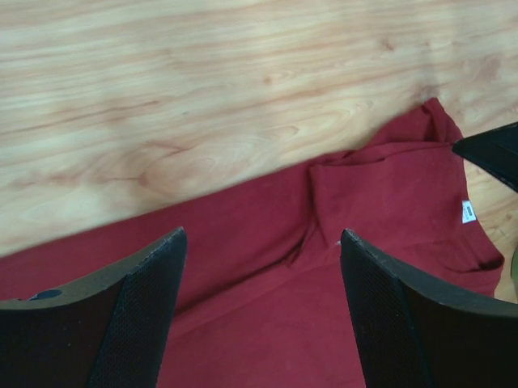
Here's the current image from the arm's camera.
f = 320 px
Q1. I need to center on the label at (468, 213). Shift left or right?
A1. Going by the photo, right.

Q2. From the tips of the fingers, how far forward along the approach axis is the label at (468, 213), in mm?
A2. About 141 mm, forward only.

